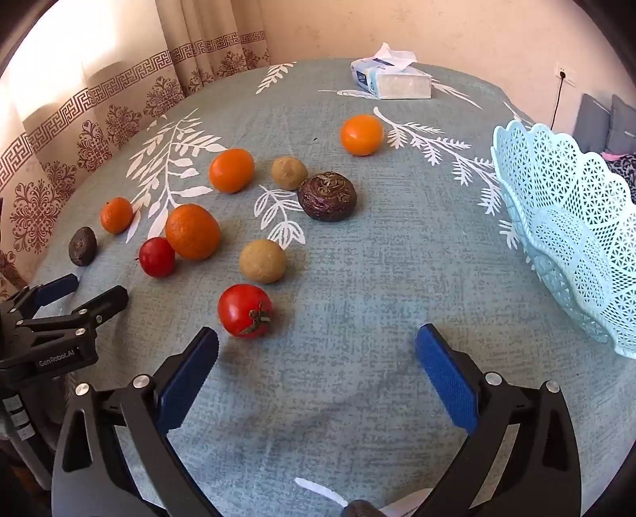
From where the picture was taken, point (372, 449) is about eight centimetres away.
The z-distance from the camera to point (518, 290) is eleven centimetres.
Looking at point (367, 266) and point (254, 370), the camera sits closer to point (254, 370).
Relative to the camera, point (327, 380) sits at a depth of ten centimetres.
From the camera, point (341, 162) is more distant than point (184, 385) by thirteen centimetres.
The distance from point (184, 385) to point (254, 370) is four centimetres.
